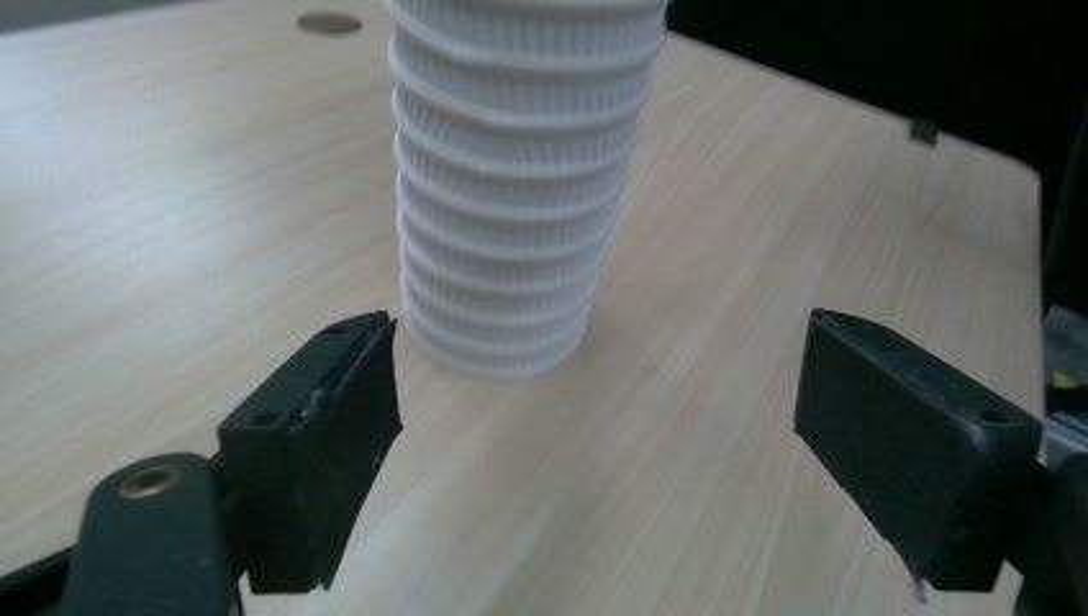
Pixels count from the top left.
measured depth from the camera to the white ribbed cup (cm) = 14
